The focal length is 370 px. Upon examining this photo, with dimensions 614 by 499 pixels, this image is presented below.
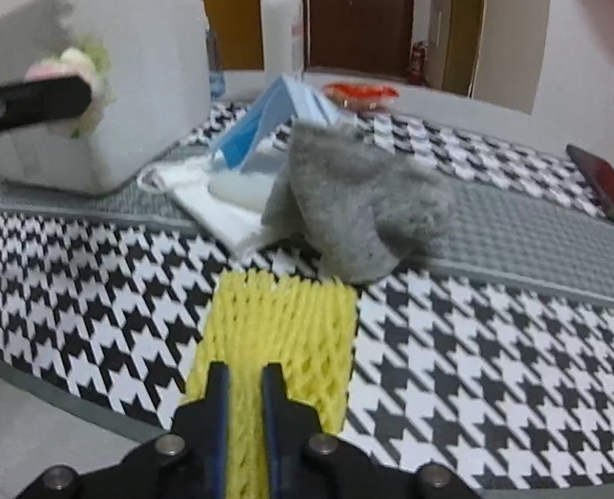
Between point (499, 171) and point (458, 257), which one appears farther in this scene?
point (499, 171)

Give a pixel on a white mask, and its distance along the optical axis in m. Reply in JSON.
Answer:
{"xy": [207, 206], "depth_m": 0.223}

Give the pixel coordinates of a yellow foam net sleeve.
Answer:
(279, 326)

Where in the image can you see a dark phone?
[613, 191]

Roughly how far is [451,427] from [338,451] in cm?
8.1

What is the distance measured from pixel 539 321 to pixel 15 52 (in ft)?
1.23

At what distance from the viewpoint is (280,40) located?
1.114ft

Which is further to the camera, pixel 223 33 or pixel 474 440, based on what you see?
pixel 223 33

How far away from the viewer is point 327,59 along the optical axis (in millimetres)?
3503

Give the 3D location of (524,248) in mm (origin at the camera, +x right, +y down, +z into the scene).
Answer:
(150, -4, 222)

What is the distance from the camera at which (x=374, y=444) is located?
4.88 inches

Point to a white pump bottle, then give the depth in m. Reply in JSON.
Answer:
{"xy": [281, 25], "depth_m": 0.329}

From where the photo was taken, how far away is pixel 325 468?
0.07 m

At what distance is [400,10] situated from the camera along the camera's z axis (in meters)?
3.02

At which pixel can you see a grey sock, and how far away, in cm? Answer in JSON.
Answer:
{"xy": [357, 206], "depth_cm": 18.7}

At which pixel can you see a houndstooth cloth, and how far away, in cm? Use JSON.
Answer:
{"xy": [514, 350], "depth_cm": 16.0}

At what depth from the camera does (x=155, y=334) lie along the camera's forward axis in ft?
0.51

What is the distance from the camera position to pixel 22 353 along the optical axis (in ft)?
0.45

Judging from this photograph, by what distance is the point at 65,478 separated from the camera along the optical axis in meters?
0.05

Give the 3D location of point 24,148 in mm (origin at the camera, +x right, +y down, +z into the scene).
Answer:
(-228, -91, 231)

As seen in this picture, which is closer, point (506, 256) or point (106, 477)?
point (106, 477)

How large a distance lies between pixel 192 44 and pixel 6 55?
0.17 meters

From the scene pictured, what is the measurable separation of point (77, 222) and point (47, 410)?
0.478ft
